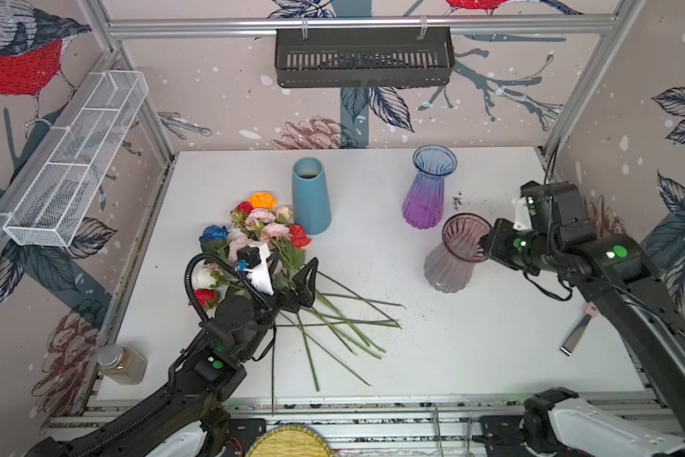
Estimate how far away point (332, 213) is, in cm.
108.5
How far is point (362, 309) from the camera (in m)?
0.917
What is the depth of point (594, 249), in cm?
48.4
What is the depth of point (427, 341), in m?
0.876
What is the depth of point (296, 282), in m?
0.696
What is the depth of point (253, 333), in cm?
63.0
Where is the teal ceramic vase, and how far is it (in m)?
(313, 202), 0.933 m
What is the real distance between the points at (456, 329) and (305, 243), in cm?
40.1
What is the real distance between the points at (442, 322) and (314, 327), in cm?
28.7
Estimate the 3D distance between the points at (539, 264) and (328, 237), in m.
0.561
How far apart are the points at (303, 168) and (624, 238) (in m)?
0.633
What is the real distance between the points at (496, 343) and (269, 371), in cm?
48.6
